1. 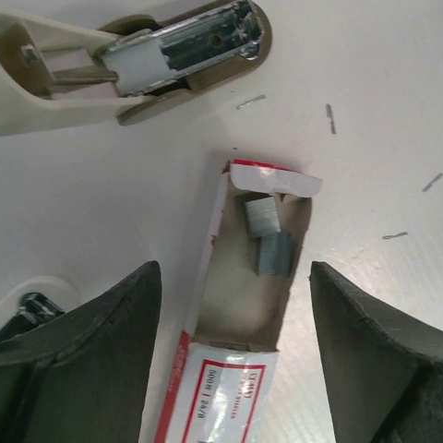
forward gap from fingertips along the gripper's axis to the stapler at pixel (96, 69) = 29 millimeters
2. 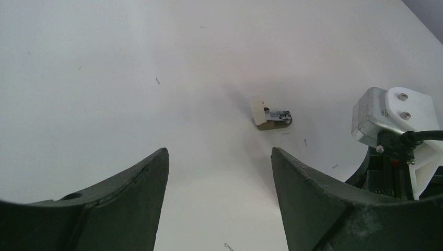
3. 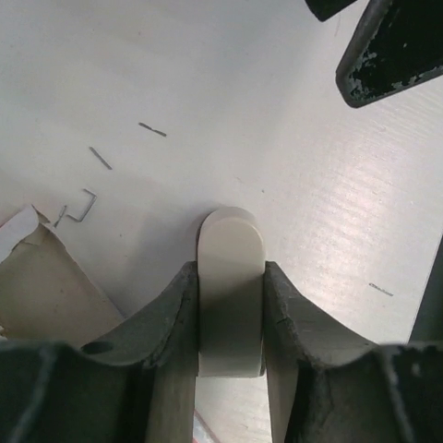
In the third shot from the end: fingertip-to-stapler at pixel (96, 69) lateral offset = Left 41 millimeters
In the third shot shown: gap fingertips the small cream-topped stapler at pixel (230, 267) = 16 millimeters
